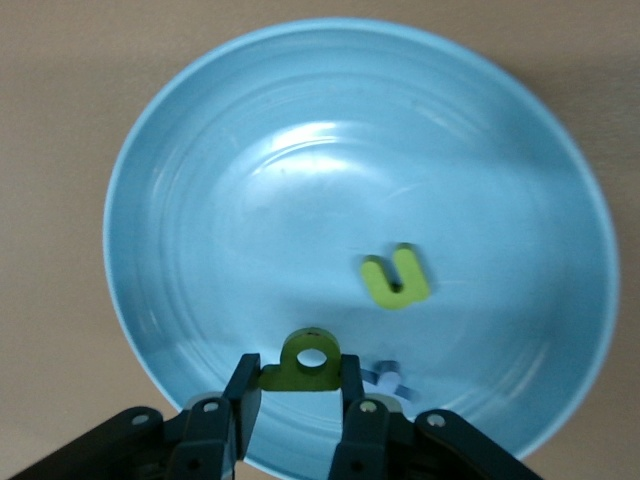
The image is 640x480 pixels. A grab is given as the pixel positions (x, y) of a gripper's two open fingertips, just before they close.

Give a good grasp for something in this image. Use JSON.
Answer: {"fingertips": [[348, 292], [449, 255]]}

